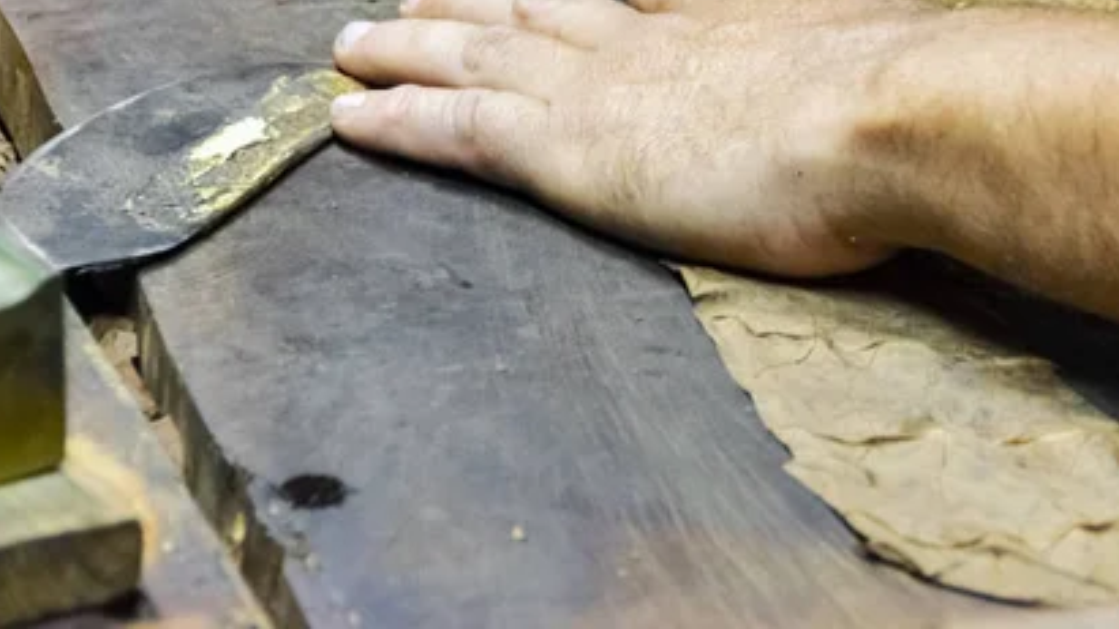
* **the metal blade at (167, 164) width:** 5 centimetres.
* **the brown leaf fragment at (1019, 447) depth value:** 103 centimetres.
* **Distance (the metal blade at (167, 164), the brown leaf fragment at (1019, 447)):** 30 centimetres.
